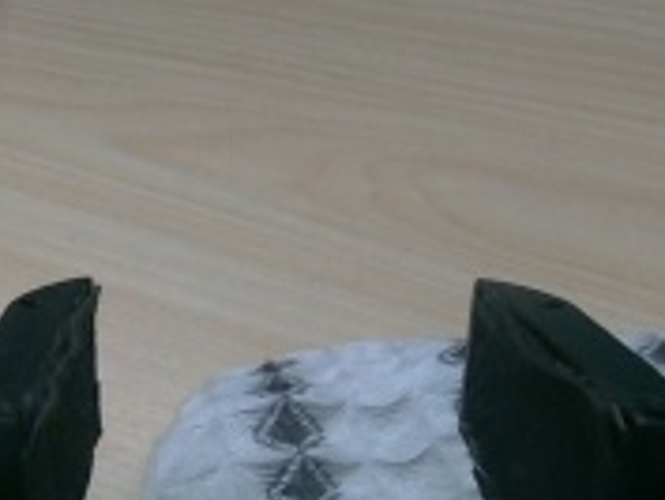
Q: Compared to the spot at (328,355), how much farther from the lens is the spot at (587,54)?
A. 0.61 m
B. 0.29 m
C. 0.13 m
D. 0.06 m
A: C. 0.13 m
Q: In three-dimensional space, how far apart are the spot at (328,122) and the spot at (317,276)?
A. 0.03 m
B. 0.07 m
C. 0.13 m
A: B. 0.07 m
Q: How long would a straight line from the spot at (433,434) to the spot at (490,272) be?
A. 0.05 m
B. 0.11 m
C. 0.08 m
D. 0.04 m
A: C. 0.08 m
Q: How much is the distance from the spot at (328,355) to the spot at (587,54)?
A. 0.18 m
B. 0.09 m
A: A. 0.18 m
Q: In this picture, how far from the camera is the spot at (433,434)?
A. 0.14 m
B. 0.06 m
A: A. 0.14 m
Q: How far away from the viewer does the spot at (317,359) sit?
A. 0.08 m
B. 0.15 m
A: B. 0.15 m
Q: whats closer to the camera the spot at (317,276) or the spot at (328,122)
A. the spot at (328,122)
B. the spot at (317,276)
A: B. the spot at (317,276)
